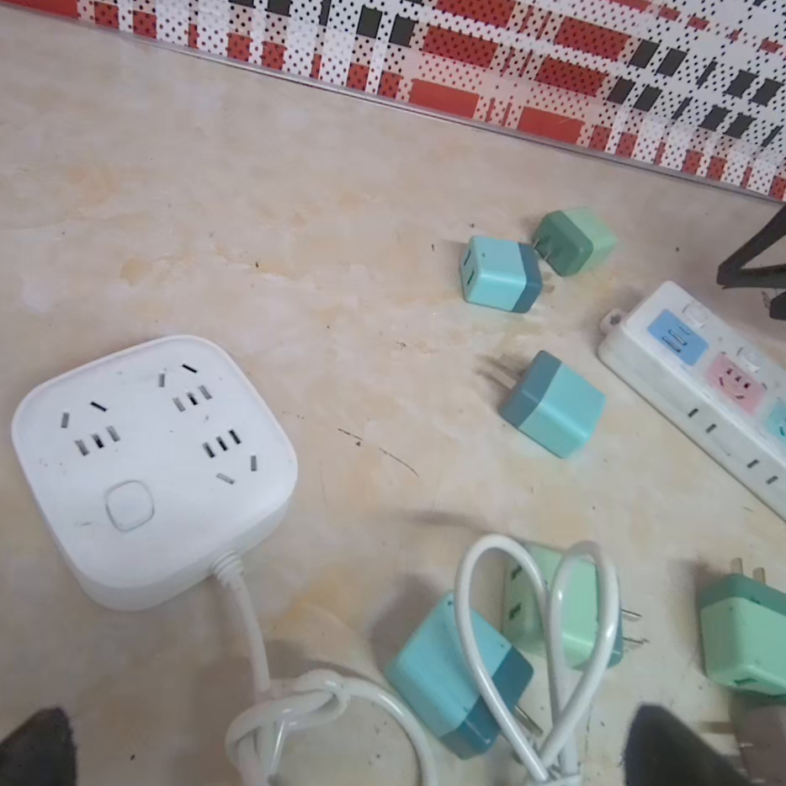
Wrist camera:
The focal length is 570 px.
Moving from the teal cube-shaped charger plug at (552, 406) to the white socket block at (154, 448), does the horizontal pixel coordinate increase? -> no
If the photo were cut vertically halfway between the white socket block at (154, 448) and the teal cube-shaped charger plug, would the teal cube-shaped charger plug be on the right or left piece? -> right
